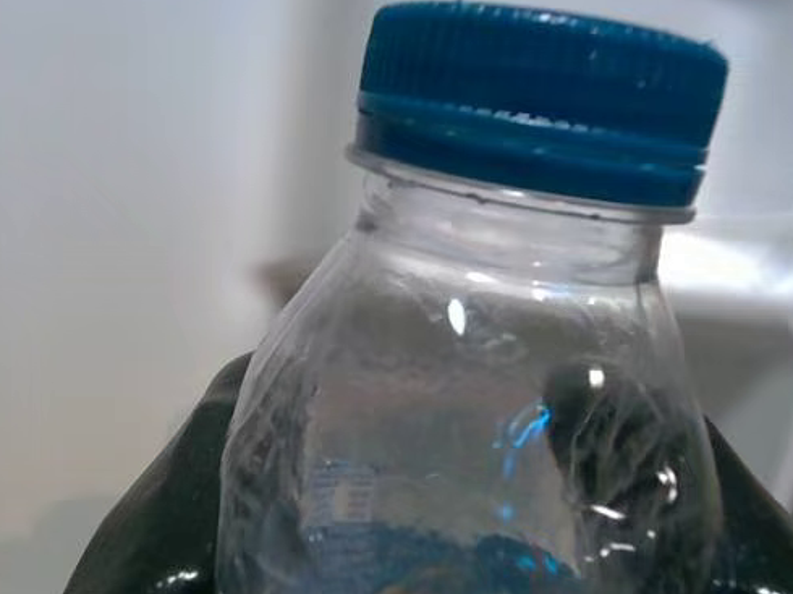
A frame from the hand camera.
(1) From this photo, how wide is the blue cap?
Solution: approximately 1.5cm
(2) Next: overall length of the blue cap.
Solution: approximately 3.5cm
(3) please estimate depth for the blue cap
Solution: approximately 5.8cm
